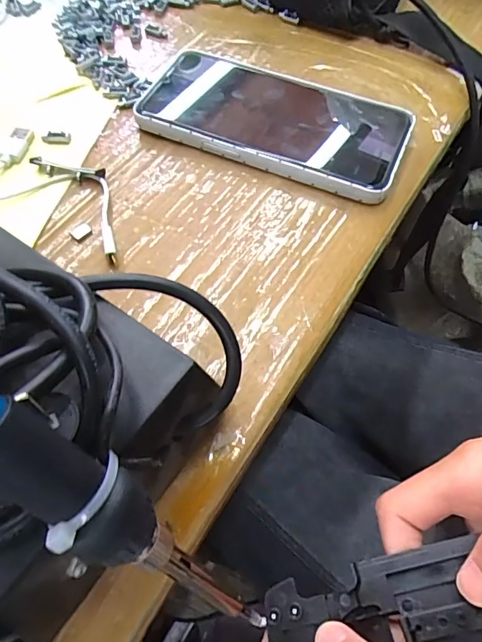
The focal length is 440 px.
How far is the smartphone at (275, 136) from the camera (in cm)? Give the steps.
Edges: (151, 85), (398, 168)
Physical span parallel to the image plane ≈ 16.5 cm
Span in the image = √((398 − 151)² + (168 − 85)²) = 261 px
Depth = focal length × physical span / span in the image = 440 × 16.5 / 261 = 27.8 cm
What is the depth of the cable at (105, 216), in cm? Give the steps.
Edges: (31, 157), (116, 265)
Physical span parallel to the image plane ≈ 7.8 cm
Span in the image = √((116 − 31)² + (265 − 157)²) = 137 px
Depth = focal length × physical span / span in the image = 440 × 7.8 / 137 = 25.1 cm
